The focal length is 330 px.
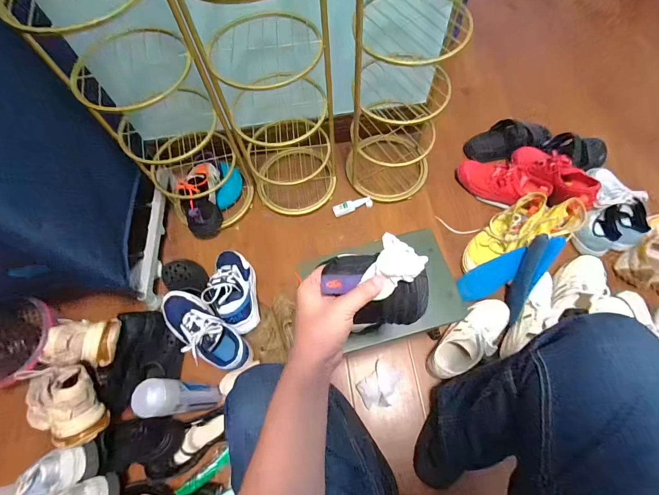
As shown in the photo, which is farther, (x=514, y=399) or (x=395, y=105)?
(x=395, y=105)

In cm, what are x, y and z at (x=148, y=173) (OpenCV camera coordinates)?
(-48.3, -19.7, 87.0)

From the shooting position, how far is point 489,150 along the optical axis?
1.089m

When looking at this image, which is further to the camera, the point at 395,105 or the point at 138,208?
the point at 138,208

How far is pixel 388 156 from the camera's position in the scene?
0.945 metres

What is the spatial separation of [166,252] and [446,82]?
888 mm

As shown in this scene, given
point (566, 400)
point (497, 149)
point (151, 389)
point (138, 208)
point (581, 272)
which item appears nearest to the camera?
point (566, 400)

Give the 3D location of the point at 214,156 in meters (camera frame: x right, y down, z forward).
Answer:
(-0.331, -0.261, 0.942)

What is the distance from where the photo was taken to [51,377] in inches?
27.85

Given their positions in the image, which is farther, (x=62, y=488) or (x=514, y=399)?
(x=62, y=488)

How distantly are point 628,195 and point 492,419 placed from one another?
0.757 metres

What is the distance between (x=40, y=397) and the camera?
2.274 ft

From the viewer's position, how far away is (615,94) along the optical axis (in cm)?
124.7

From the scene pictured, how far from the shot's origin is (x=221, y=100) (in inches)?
29.52

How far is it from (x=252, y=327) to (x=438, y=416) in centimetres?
46.9

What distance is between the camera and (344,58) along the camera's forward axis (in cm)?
88.8

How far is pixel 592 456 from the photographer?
1.256ft

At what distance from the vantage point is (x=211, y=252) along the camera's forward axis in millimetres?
970

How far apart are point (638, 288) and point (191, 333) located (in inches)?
44.90

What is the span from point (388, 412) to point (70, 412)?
68.4 cm

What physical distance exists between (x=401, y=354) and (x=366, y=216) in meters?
0.412

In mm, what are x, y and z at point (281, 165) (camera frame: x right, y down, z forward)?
(-137, -235, 936)

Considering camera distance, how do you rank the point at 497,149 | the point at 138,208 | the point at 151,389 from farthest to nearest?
the point at 497,149
the point at 138,208
the point at 151,389
